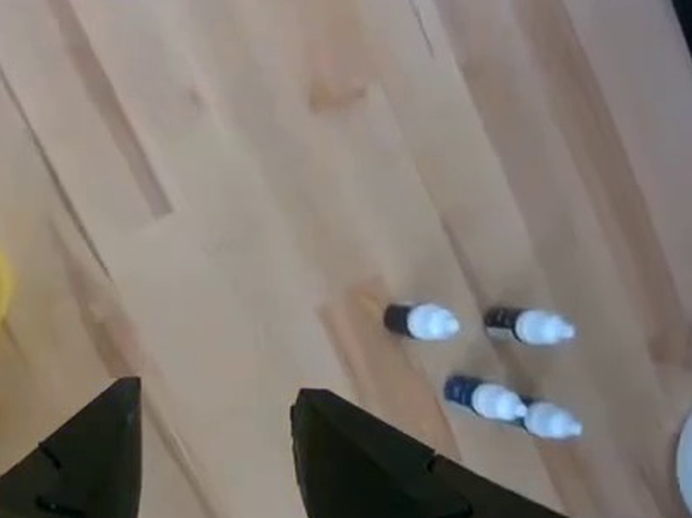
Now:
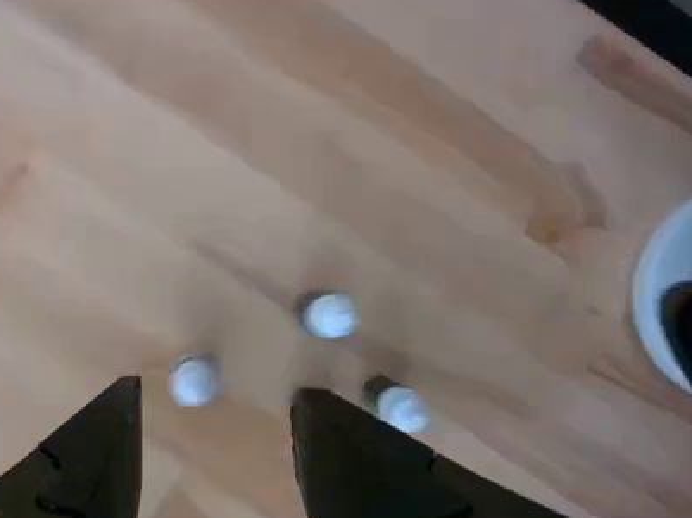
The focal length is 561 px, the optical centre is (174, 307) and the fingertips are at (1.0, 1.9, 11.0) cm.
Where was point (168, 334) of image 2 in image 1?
[392, 278]
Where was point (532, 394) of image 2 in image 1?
[594, 462]
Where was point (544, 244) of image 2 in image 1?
[652, 360]
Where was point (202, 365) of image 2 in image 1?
[444, 312]
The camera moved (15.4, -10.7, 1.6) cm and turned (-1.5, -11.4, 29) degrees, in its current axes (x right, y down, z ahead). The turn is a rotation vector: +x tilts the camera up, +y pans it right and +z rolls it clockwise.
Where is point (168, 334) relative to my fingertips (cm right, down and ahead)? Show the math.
Match in image 1: (392, 278)
Lens distortion: small
With the camera's turn undone = (392, 278) rotated by (1.5, 11.4, -29) degrees = (478, 118)
Disparity in x = 478 − 168 = 310 px
Pixels from centre = 478 − 174 = 304 px
Depth = (focal length × move right − pixels from centre × move ahead) ÷ disparity = (561 × 15.4 − 304 × 1.6) ÷ 310 = (8639.4 − 486.4) ÷ 310 = 8153 ÷ 310 = 26.3 cm
Right of the camera = (x − centre x) × depth ÷ focal length = (168 − 174) × 26.3 ÷ 561 = -0.3 cm
Down from the camera = (y − centre y) × depth ÷ focal length = (334 − 307) × 26.3 ÷ 561 = 1.3 cm
From the fingertips = (right, down, depth) − fingertips = (-0.3, 1.3, 26.3) − (1.0, 1.9, 11.0) = (-1.3, -0.6, 15.3) cm
Between the fingers? no
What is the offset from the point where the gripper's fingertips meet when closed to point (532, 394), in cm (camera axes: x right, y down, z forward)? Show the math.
Match in image 1: (594, 462)
Lens distortion: small
With the camera's turn undone = (594, 462) rotated by (1.5, 11.4, -29) degrees = (823, 177)
Disparity in x = 823 − 532 = 291 px
Pixels from centre = 823 − 174 = 649 px
Depth = (focal length × move right − pixels from centre × move ahead) ÷ disparity = (561 × 15.4 − 649 × 1.6) ÷ 291 = (8639.4 − 1038.4) ÷ 291 = 7601 ÷ 291 = 26.1 cm
Right of the camera ≈ 16.9 cm
Down from the camera ≈ 4.1 cm
From the fingertips = (right, down, depth) − fingertips = (16.9, 4.1, 26.1) − (1.0, 1.9, 11.0) = (15.9, 2.2, 15.1) cm
Between the fingers? no
